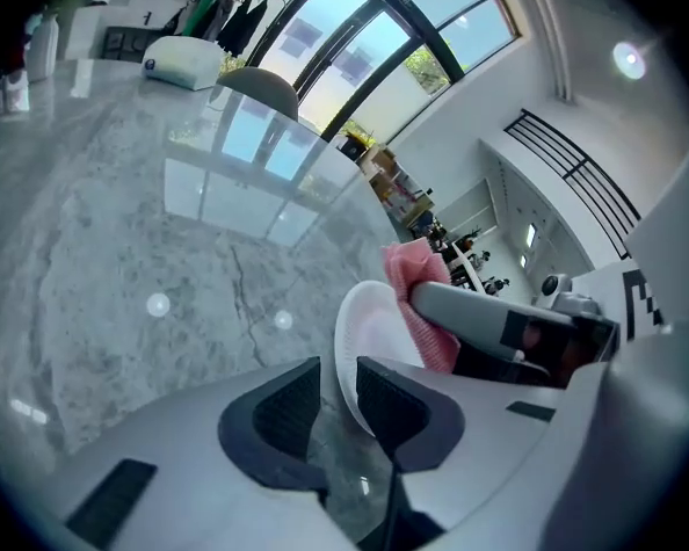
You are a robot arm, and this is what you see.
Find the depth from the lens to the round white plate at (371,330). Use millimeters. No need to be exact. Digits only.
155
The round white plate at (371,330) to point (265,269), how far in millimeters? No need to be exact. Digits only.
105
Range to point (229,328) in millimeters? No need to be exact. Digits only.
77
